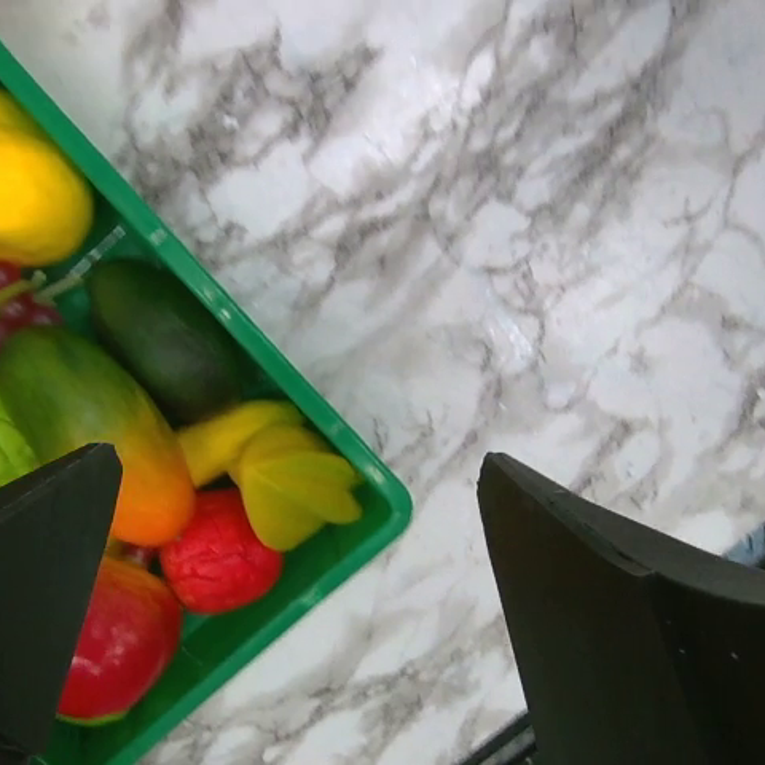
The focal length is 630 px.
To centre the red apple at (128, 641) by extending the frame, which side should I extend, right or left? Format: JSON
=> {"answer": "left"}
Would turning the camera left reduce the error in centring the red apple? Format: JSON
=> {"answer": "yes"}
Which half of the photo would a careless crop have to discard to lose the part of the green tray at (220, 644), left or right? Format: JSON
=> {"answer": "left"}
